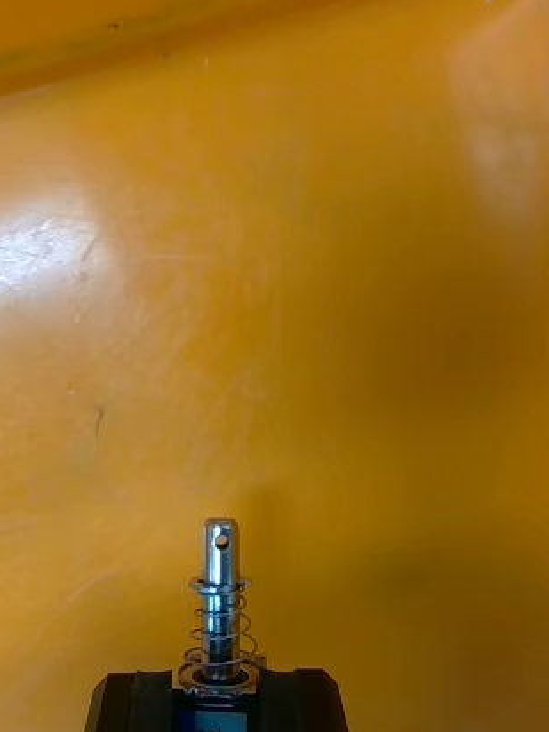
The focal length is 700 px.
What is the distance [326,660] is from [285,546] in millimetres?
23

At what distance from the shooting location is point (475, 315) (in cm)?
12.8

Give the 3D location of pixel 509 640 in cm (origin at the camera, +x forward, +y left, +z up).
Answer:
(13.3, -4.3, -5.1)

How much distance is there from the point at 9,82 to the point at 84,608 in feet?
0.31

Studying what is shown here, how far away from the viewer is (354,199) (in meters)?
0.12

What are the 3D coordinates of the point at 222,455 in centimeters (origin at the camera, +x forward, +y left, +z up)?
(12.5, 0.9, -1.6)

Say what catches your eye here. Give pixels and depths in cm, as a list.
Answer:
- bin (345,256): 12.5 cm

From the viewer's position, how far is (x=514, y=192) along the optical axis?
0.416ft

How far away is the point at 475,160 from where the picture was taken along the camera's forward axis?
126mm

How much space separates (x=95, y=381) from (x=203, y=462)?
24mm

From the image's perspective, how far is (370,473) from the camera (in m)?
0.13

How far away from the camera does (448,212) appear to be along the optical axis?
126 mm

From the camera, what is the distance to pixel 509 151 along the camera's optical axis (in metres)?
0.13

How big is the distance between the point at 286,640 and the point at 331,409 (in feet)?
0.14

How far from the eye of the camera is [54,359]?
121 mm
